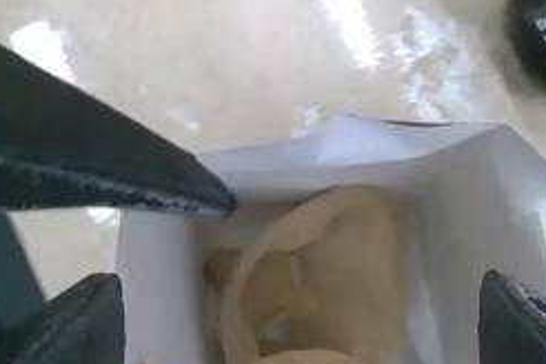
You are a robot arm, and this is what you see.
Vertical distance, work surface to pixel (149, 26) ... 0.0 centimetres.
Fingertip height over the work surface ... 35.5 centimetres.
